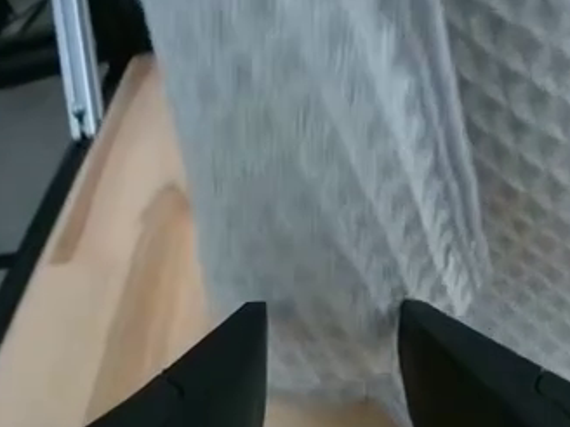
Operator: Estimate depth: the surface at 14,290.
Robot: 31.5 cm.
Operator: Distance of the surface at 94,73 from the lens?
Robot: 43.6 cm.
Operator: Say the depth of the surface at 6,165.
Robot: 220.8 cm.
